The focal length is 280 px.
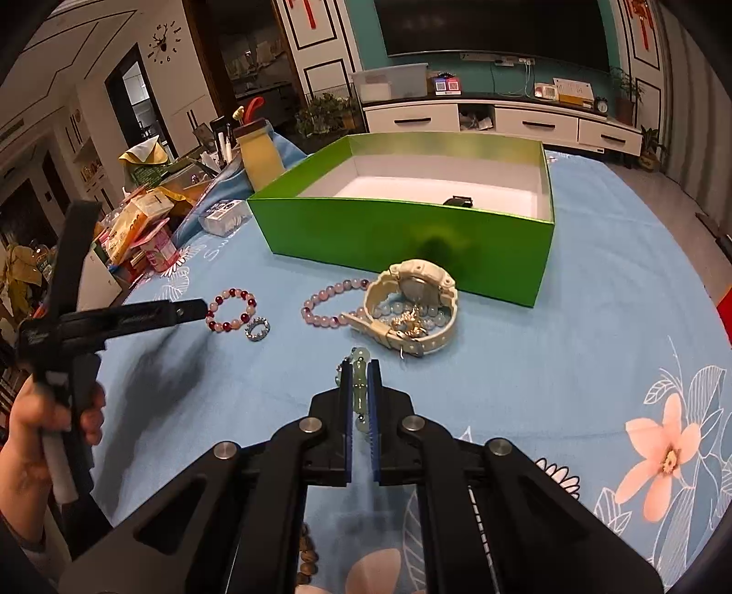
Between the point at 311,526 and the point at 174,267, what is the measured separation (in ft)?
1.286

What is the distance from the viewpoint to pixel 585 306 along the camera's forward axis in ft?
0.555

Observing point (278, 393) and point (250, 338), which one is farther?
point (250, 338)

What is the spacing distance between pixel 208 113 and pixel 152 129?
2160mm

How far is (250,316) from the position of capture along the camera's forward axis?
0.243m

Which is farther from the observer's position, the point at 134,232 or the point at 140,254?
the point at 140,254

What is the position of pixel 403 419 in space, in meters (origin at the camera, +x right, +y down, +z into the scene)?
(0.012, 0.035, 0.074)

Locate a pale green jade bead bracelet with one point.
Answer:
[358, 381]

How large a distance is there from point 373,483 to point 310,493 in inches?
1.44

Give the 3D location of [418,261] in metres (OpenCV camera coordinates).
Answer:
(0.037, -0.024, 0.182)

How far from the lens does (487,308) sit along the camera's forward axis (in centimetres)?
19.4

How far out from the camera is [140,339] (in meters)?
0.259

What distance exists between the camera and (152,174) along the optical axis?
0.505 m

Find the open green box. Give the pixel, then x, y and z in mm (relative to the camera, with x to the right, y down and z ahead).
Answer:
(403,229), at (29, -48, 195)

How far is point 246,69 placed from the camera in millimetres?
2769

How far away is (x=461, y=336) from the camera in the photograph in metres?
0.183

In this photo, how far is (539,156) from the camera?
0.829 feet

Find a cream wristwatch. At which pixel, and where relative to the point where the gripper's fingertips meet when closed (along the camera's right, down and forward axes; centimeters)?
(412, 306), offset (3.6, -2.9, 7.4)

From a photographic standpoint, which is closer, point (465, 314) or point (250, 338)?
point (465, 314)

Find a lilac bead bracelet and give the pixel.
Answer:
(330, 302)

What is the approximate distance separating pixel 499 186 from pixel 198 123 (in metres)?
2.958
